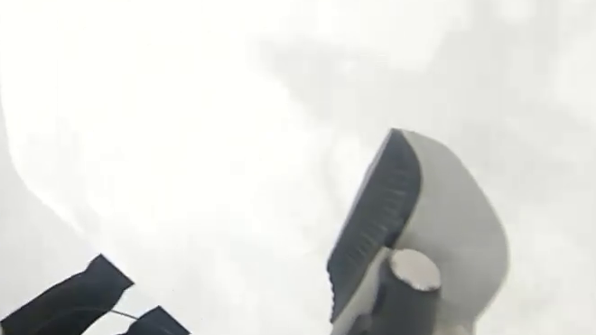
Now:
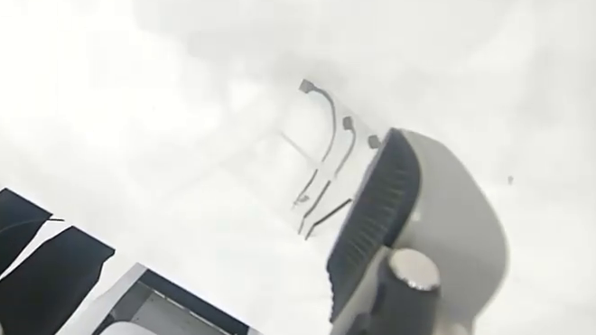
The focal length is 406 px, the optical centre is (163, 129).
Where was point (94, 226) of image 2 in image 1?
[175, 301]
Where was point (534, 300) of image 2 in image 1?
out of view
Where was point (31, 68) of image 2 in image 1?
[168, 151]
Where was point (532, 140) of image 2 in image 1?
out of view
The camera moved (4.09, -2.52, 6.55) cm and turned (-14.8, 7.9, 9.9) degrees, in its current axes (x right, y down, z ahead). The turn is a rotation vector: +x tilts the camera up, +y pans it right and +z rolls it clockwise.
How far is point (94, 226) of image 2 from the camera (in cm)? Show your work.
Match in image 1: (175, 301)
Lens distortion: small
Without the rotation = (175, 301) rotated by (14.8, -7.9, -9.9) degrees = (139, 188)
Shift in x = 139 − 94 = 45 px
Pixels from centre = 139 − 163 = -24 px
Depth = (focal length × move right − pixels from centre × move ahead) ÷ shift = (406 × 4.09 − (-24) × 6.55) ÷ 45 = (1660.54 − (-157.2)) ÷ 45 = 1817.74 ÷ 45 = 40.4 cm
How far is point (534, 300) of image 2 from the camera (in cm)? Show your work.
Match in image 1: out of view, so can't triangulate
Estimated depth ≈ 18.8 cm
